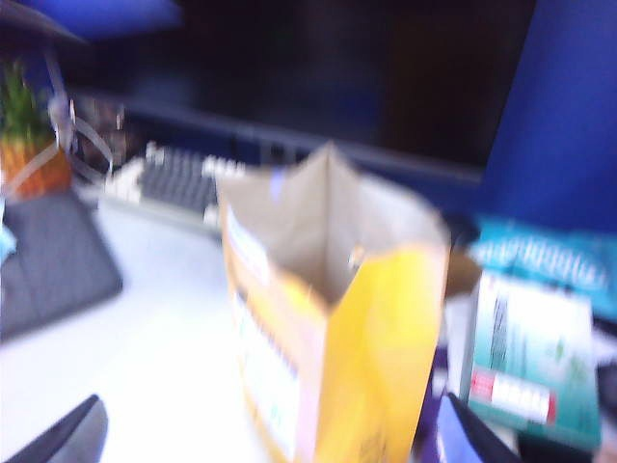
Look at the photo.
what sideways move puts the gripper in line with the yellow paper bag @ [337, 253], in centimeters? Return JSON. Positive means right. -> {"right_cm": 2.4}
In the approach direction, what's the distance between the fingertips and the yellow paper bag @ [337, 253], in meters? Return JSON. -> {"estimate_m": 0.240}
